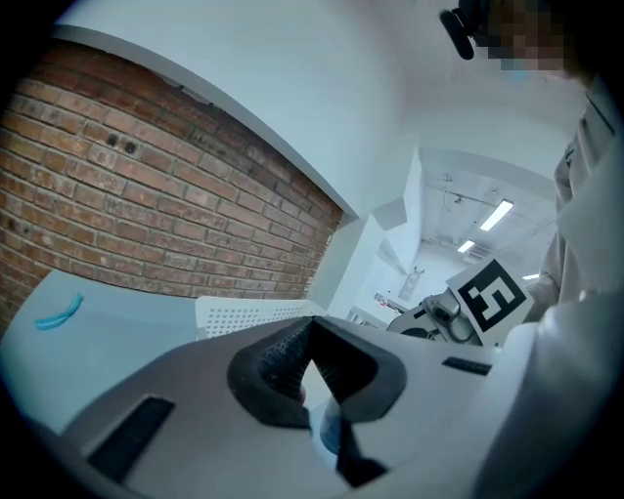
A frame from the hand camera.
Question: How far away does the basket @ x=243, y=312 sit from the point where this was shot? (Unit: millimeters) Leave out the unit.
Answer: 322

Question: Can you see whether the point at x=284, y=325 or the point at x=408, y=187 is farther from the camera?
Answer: point at x=408, y=187

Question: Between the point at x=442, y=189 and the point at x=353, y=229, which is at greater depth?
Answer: point at x=442, y=189

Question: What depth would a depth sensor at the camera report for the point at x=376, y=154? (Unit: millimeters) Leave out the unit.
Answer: 818

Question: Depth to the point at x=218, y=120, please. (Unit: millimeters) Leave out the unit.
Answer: 342

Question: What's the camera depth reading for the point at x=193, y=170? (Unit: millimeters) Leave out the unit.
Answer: 361

